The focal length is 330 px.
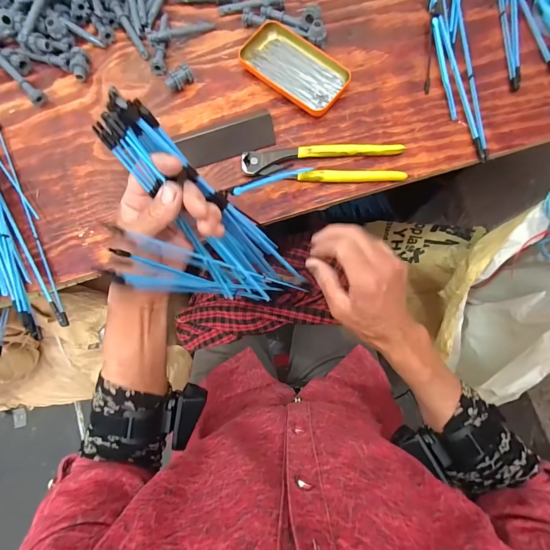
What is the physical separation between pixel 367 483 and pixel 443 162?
38.0 centimetres

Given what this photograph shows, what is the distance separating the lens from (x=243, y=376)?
566 millimetres

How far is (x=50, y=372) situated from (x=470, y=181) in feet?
4.316

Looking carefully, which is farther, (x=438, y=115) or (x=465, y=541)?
(x=438, y=115)

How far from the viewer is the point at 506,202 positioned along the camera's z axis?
2.854ft

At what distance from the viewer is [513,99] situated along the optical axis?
1.424 ft

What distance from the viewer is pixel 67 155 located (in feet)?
1.477

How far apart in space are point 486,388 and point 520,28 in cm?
51.2

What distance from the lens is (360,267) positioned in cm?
31.6

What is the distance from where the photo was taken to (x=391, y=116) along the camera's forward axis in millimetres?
435

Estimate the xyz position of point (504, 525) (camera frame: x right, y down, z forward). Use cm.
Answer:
(18.0, 19.7, 25.6)

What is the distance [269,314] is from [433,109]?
1.266 feet

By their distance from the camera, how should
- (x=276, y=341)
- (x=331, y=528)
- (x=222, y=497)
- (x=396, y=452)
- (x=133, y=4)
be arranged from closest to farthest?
(x=331, y=528)
(x=222, y=497)
(x=396, y=452)
(x=133, y=4)
(x=276, y=341)

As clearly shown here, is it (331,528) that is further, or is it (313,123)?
(313,123)

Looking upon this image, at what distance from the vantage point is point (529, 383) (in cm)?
44.6

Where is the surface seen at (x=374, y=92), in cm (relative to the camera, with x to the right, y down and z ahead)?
(13.5, -24.6, 43.9)

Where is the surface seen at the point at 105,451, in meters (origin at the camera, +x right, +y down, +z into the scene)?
(-0.167, 0.174, 0.321)

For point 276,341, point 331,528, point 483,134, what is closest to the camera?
point 331,528

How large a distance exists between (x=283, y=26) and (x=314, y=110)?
0.132m

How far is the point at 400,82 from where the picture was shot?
17.49 inches

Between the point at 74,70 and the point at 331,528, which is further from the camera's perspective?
the point at 74,70

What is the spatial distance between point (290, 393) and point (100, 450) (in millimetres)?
254

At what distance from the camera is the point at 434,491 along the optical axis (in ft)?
0.834
